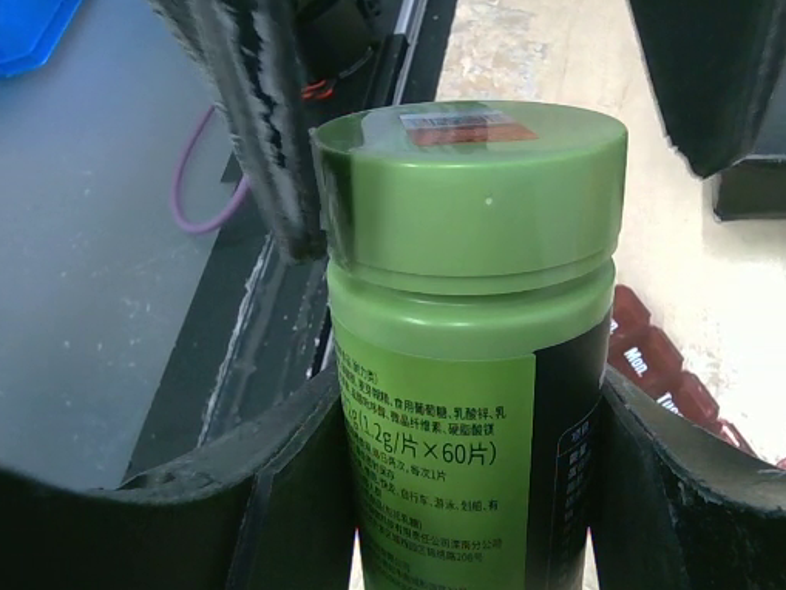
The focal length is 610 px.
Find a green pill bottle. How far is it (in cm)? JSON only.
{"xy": [473, 213], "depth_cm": 7.6}
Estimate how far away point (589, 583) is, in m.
0.282
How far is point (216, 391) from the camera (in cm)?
38.5
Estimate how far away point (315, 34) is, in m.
0.451
